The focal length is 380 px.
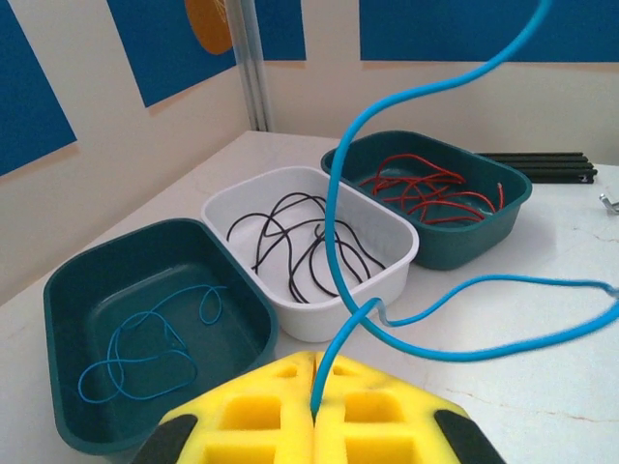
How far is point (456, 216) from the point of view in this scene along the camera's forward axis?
479 millimetres

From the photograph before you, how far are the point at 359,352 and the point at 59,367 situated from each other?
0.241m

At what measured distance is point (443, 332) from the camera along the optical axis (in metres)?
0.348

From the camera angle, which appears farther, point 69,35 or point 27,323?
point 69,35

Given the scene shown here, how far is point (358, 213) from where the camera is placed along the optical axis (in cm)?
44.3

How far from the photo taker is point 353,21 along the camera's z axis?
66.0cm

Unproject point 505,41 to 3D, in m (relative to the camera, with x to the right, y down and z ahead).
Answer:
(0.300, -0.293, 0.578)

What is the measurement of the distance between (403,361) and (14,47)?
0.530 metres

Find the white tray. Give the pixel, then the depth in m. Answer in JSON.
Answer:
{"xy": [319, 314], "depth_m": 0.314}

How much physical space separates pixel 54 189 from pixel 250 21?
1.577 ft

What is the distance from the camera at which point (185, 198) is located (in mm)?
602

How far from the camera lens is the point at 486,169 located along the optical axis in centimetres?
46.6

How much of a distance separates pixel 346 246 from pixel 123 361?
25.8 cm

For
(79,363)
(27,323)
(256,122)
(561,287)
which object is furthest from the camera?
(256,122)

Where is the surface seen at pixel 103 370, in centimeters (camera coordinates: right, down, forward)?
(-19.0, 12.9, 34.8)

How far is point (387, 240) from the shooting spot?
411 millimetres

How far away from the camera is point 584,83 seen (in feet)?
1.852

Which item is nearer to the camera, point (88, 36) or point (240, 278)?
point (240, 278)
